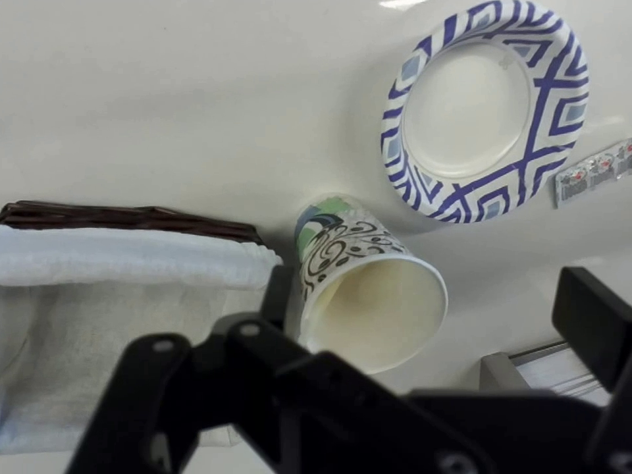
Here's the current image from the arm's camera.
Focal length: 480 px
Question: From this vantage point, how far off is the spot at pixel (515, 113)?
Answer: 354 millimetres

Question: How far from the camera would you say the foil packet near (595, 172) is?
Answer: 394 millimetres

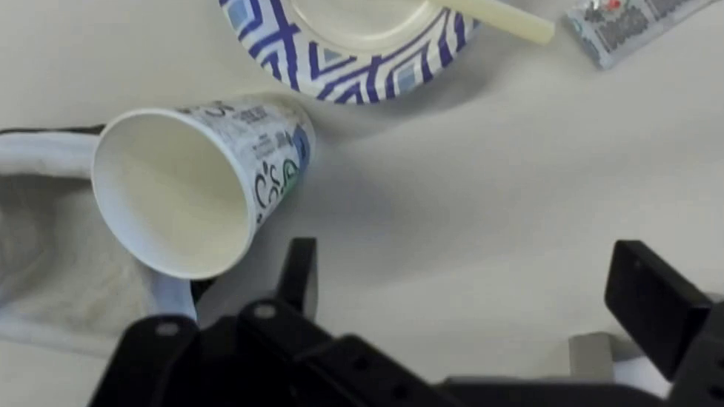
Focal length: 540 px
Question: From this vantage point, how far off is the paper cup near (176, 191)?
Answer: 294 millimetres

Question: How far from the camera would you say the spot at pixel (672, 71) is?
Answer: 274 millimetres

